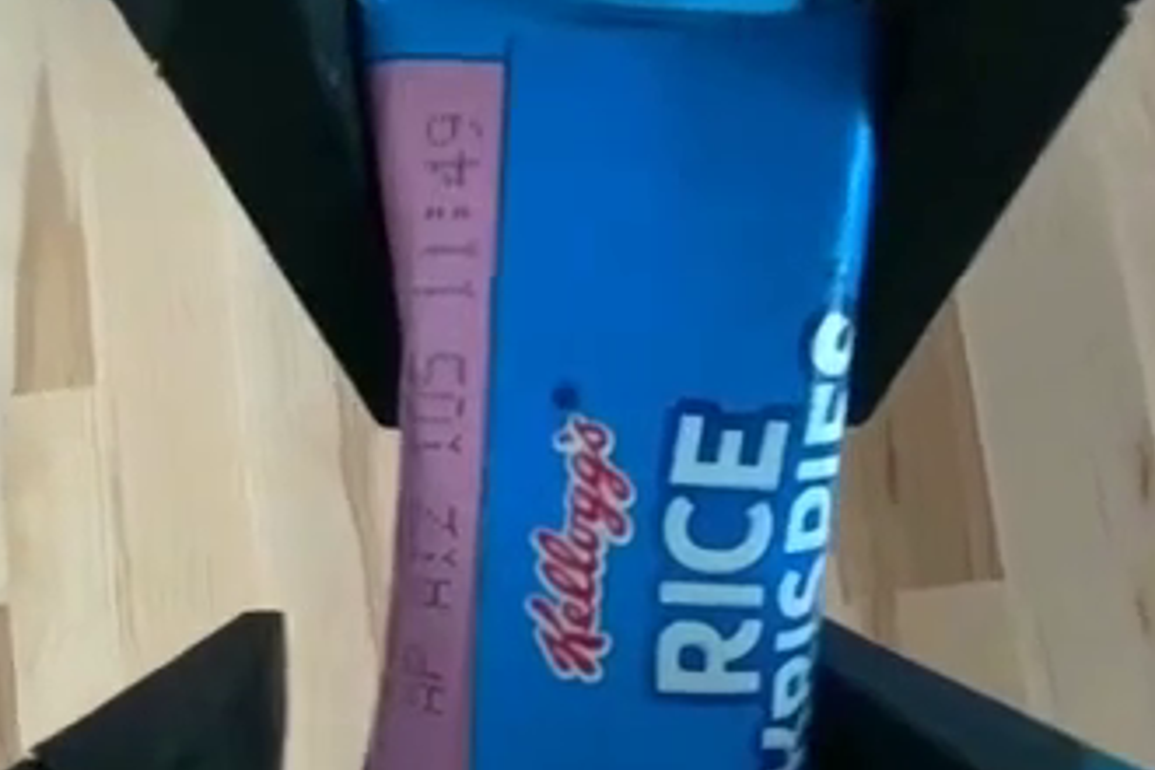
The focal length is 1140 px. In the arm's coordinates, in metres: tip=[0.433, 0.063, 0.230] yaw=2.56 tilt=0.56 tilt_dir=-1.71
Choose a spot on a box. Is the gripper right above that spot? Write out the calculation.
Box: at (600, 460)
Spot straight below the gripper: (539, 655)
Error right in the image ≈ 0.010 m
Error up in the image ≈ 0.014 m
Image right, in the arm's axes = (cos(yaw), sin(yaw)) = (cos(2.56), sin(2.56)) = (-0.836, 0.549)
Image up, in the arm's axes = (-sin(yaw), cos(yaw)) = (-0.549, -0.836)
Move = error right × image right + error up × image up = 0.010 × (-0.836, 0.549) + 0.014 × (-0.549, -0.836) = (-0.016, -0.006) m
Goal = tip + move = (0.433, 0.063) + (-0.016, -0.006) = (0.417, 0.057) m
Length of the move = √((-0.016)² + (-0.006)²) = 0.017 m
Lined up (within 0.02 m)? 0.017 < 0.02, so yes
